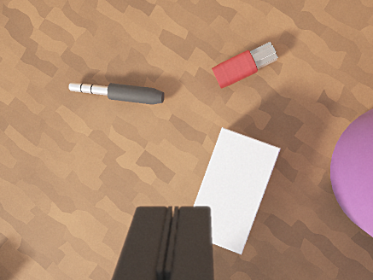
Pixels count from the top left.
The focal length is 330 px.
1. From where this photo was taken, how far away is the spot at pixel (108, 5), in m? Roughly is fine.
0.24 m.
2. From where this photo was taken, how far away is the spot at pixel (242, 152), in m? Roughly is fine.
0.19 m.
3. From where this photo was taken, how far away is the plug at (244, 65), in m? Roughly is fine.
0.21 m.
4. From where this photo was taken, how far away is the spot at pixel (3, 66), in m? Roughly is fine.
0.26 m.
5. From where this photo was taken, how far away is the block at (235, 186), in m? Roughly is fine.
0.19 m.
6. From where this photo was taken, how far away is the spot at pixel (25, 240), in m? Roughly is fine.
0.25 m.
